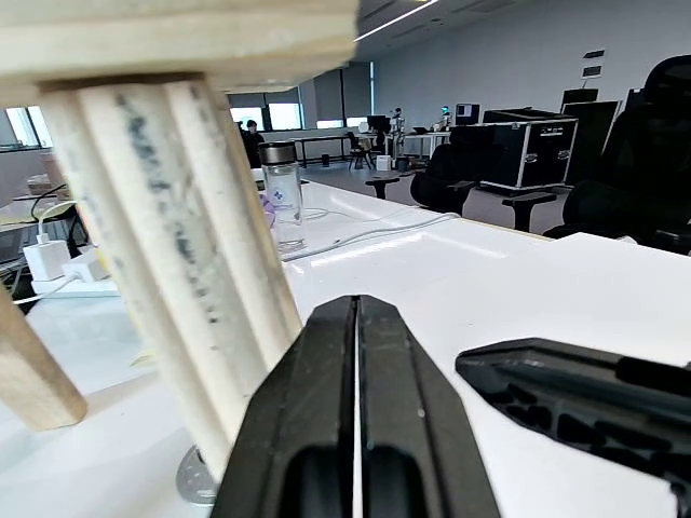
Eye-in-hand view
Range to the point at (242, 49)?
A) 0.053 meters
B) 0.075 meters
B
How much distance separates the camera from the point at (72, 267)?
A) 0.261 meters
B) 0.461 meters
B
Tell me the distance from the camera to the point at (527, 412).
A) 0.066 meters
B) 0.216 meters
C) 0.389 meters
D) 0.120 meters
D
How far away does the point at (415, 249) sit from the point where this was shot?
A) 0.568 meters
B) 2.657 meters
C) 1.229 meters
A
what is distance of the point at (389, 207) to the camera
A) 0.855 meters
B) 1.205 meters
A
What's the camera's distance to the point at (21, 287)?
A) 0.508 meters
B) 1.774 meters
C) 0.272 meters
D) 0.949 meters
A
Please report the distance between the lens and the point at (287, 174).
A) 0.571 meters
B) 0.264 meters
A
Between the point at (389, 207) and the point at (21, 287), what's the distance?
A) 0.737 meters
B) 0.358 meters
A
